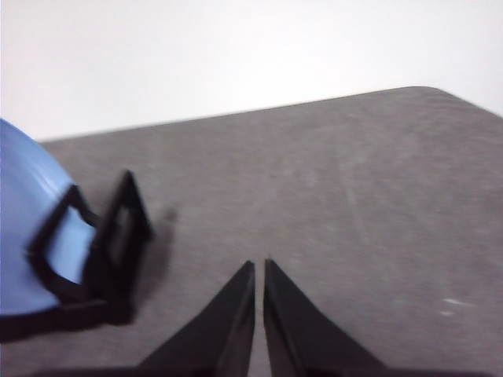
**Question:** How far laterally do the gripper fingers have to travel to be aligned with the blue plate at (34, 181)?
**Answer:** Left: 215 millimeters

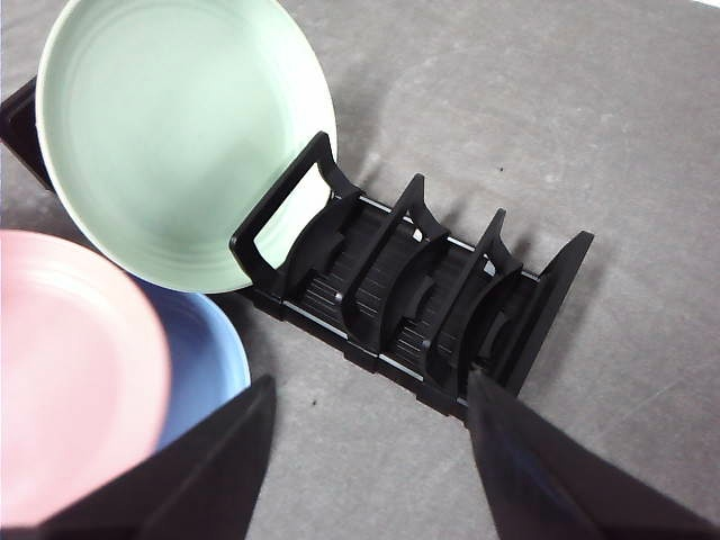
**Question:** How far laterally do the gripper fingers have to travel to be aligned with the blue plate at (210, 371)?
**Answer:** Left: 106 millimeters

